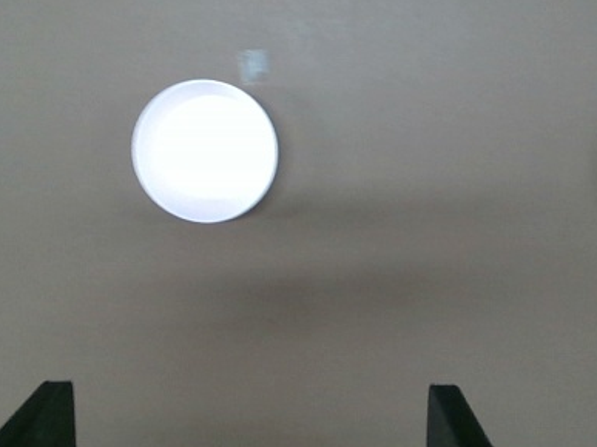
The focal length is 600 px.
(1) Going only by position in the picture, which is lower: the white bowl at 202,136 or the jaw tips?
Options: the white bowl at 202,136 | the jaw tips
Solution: the jaw tips
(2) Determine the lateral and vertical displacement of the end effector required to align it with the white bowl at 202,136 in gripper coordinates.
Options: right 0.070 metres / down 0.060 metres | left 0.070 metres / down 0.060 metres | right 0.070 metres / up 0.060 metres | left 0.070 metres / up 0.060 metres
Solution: left 0.070 metres / up 0.060 metres
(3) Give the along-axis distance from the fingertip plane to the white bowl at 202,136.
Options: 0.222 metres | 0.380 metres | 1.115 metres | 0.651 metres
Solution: 0.380 metres
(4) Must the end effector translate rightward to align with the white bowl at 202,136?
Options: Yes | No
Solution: No
